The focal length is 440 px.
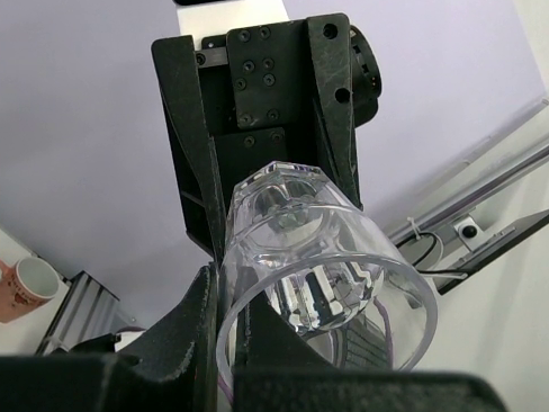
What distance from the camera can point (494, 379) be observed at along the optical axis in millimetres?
1136

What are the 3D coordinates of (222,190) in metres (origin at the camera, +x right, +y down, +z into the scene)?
(-0.023, -0.006, 0.192)

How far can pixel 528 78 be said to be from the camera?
75.2cm

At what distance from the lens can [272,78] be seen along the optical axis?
207 millimetres

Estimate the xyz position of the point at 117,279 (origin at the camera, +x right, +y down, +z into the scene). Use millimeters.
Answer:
(-304, 143, 832)

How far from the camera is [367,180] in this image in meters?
0.797

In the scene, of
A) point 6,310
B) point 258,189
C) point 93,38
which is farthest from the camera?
point 93,38

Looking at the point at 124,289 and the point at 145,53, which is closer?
the point at 145,53

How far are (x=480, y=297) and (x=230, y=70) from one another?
0.994 m

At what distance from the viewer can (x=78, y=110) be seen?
2.240 ft

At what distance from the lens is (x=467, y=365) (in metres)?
1.099

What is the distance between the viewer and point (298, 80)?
0.207m

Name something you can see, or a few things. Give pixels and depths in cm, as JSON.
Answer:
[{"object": "tumbler", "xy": [315, 256], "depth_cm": 11.4}]

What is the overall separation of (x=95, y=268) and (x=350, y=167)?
0.736 m

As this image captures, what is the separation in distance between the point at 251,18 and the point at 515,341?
114.7 cm

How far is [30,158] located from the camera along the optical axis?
0.704 metres

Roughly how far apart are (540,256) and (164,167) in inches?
32.95

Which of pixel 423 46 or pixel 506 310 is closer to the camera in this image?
pixel 423 46
